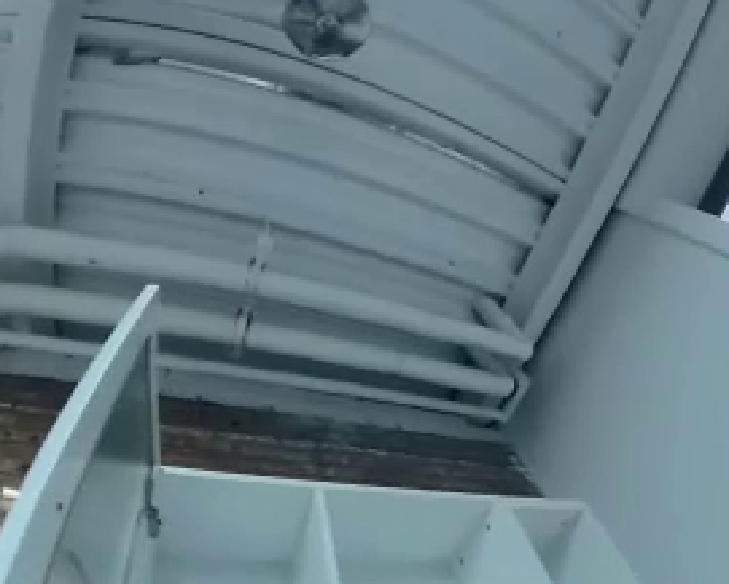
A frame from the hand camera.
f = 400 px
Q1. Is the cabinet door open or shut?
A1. Open

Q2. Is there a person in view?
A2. No, nobody is visible.

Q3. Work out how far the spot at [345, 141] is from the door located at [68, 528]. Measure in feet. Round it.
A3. Somewhere around 5 feet.

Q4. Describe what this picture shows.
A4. A tilted view looks up past a pale cabinet with its door swung out, towards pale pipes running along a wall and a ribbed ceiling with a round metallic fixture.

